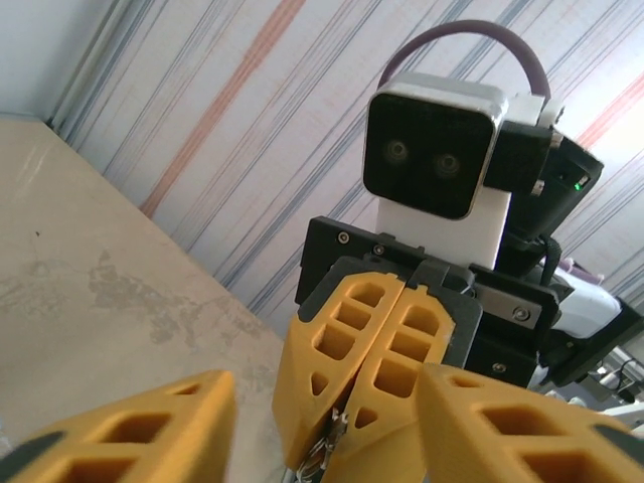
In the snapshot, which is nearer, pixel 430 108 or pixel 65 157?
pixel 430 108

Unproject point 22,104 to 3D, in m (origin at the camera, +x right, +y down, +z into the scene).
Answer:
(-0.601, -0.278, 0.793)

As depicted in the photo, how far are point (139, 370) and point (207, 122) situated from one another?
477 mm

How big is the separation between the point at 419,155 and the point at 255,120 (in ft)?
2.14

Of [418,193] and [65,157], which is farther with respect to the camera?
[65,157]

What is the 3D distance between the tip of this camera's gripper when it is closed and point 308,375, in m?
0.01

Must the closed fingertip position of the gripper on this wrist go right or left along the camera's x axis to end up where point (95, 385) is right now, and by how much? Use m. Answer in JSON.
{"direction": "left", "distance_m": 0.241}

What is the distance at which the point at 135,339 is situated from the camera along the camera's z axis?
0.50 m

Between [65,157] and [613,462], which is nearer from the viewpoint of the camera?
[613,462]

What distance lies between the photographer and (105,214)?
654 mm

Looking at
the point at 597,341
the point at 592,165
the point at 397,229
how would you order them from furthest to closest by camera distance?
the point at 597,341 > the point at 592,165 > the point at 397,229

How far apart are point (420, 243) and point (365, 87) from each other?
23.25 inches

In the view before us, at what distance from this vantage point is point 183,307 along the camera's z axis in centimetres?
61.2

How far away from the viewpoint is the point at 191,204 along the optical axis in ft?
2.60

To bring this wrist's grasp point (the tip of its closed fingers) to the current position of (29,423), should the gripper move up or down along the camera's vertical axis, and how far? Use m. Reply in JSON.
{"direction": "down", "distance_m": 0.129}

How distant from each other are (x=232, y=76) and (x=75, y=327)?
503 millimetres

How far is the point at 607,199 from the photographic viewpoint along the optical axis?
0.66m

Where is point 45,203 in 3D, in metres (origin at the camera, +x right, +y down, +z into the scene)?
(-0.404, -0.056, 0.577)

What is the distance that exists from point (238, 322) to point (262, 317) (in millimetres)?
137

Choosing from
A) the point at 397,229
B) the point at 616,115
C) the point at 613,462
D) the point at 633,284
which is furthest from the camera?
the point at 633,284

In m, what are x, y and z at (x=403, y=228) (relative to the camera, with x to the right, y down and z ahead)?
(0.035, -0.005, 0.164)

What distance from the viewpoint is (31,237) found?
0.51m

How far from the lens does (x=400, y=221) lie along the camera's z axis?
0.535 ft

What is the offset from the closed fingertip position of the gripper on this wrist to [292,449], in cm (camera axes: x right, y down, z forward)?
(-0.8, 1.5, 0.1)

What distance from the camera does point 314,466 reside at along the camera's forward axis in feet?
0.32

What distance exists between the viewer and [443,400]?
0.243ft

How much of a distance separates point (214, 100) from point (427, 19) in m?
0.40
